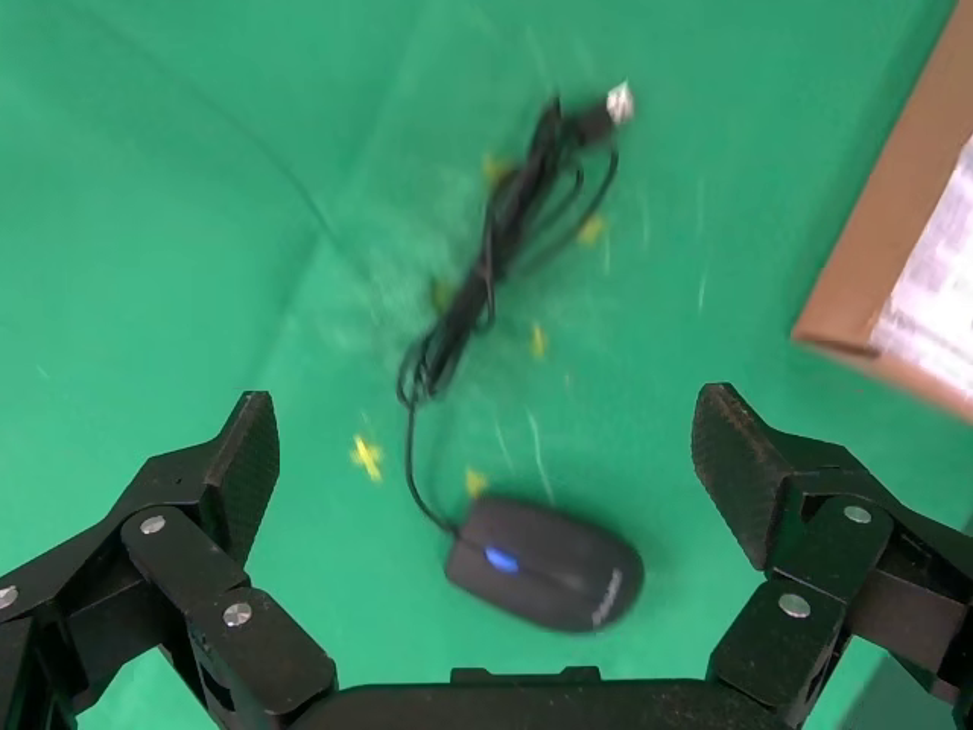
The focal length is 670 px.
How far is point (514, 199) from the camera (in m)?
0.291
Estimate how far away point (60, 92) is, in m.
0.242
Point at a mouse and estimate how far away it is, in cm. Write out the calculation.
Pixel: (538, 561)
Opposite edges: (458, 529), (632, 602)
Apparent size = sqrt((632 - 458)^2 + (602 - 529)^2) = 189 px
Physical size ≈ 9.9 cm
Distance = focal length * physical size / apparent size = 670 * 9.9 / 189 = 35.1 cm
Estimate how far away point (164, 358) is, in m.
0.275
